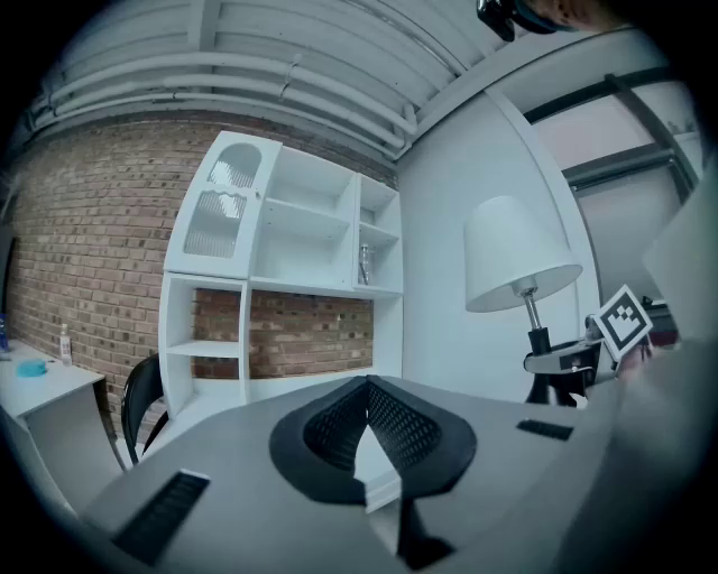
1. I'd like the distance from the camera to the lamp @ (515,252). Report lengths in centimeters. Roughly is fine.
18 cm
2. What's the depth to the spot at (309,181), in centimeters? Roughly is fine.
82 cm
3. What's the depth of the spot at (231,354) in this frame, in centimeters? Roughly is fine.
46 cm
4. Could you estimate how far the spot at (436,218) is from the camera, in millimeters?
1043 mm
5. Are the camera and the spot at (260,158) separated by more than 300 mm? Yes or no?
yes
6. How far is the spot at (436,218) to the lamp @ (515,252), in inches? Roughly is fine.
40 in
